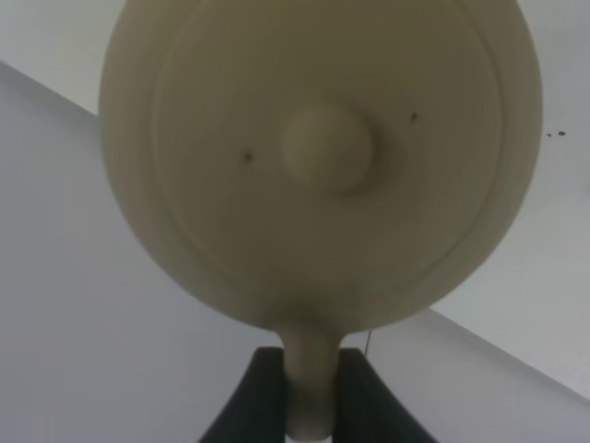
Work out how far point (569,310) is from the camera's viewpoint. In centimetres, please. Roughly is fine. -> 39 centimetres.
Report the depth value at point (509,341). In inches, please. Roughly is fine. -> 17 inches.
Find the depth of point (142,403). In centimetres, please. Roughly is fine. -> 43 centimetres.
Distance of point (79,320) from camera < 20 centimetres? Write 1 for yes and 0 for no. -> 0
